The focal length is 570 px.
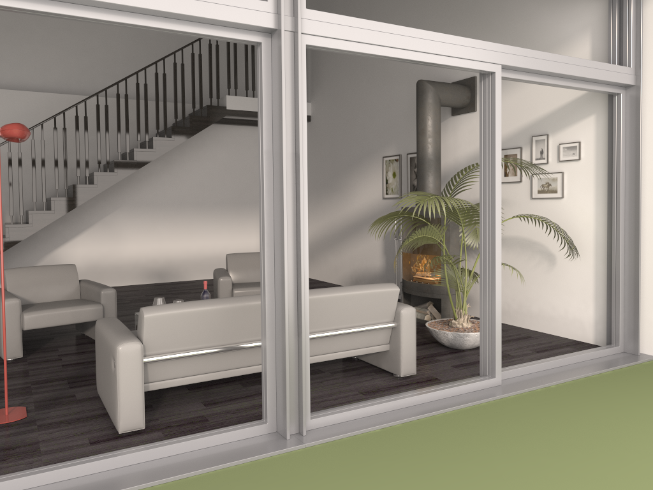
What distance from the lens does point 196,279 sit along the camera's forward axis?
31.9 ft

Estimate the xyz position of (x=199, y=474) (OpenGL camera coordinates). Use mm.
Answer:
(-607, -1204, -2710)

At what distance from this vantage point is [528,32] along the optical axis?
561cm

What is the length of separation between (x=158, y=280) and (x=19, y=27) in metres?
4.67

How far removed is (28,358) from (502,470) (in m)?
3.99

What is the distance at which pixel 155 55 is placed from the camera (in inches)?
404

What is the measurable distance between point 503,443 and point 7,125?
3346 mm

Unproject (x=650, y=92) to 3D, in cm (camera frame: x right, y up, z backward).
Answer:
(262, 105, -458)

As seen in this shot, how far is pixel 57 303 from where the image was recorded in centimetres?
512

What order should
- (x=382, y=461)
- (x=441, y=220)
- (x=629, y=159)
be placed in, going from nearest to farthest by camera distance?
1. (x=382, y=461)
2. (x=629, y=159)
3. (x=441, y=220)

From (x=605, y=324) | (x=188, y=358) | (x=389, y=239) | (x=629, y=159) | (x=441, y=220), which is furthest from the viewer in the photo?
(x=389, y=239)

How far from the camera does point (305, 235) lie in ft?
10.3

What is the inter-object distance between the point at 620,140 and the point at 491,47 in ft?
5.40

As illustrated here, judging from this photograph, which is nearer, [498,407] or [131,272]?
[498,407]

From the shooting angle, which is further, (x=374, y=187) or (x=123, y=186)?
(x=123, y=186)

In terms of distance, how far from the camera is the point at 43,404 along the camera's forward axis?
12.1 ft

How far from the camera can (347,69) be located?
856 cm

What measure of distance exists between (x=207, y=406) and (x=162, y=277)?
613 centimetres

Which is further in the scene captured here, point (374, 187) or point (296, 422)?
point (374, 187)

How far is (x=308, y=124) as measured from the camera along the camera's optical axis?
9692 millimetres

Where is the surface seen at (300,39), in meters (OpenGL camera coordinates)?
(-0.14, 0.98, -3.03)

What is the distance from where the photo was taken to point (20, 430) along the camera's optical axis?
10.7 ft

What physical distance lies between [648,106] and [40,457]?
16.1ft
